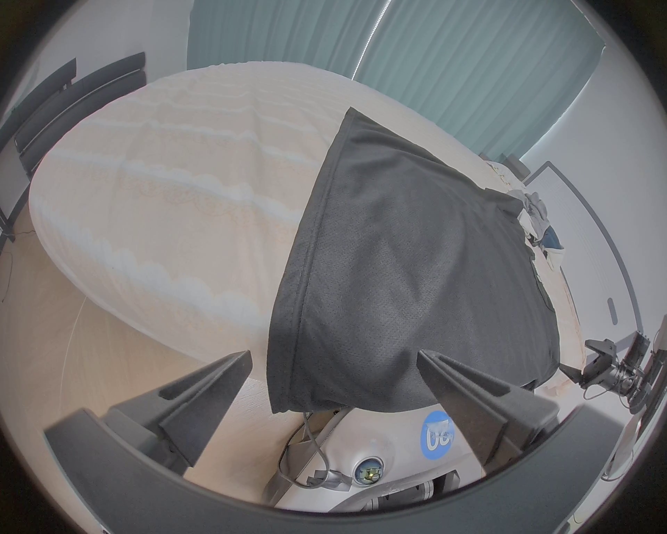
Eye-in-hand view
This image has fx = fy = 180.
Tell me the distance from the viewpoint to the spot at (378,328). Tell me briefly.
The spot at (378,328) has a depth from the camera of 10.7 centimeters.
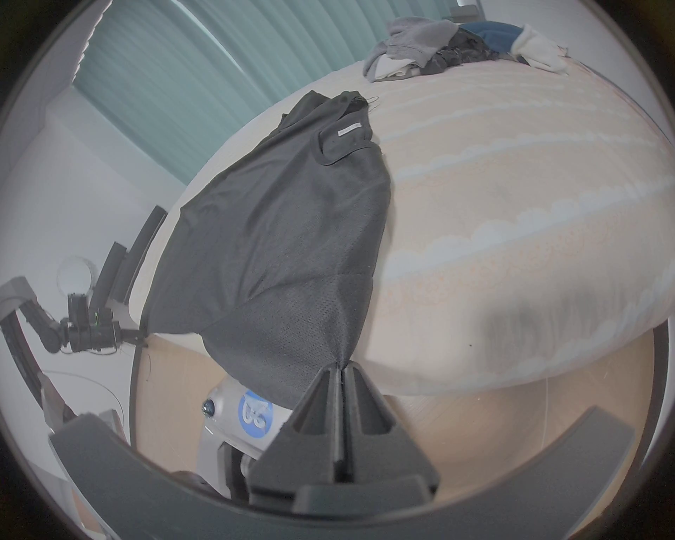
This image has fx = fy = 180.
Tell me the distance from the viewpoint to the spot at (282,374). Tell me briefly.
The spot at (282,374) has a depth from the camera of 10.3 centimeters.
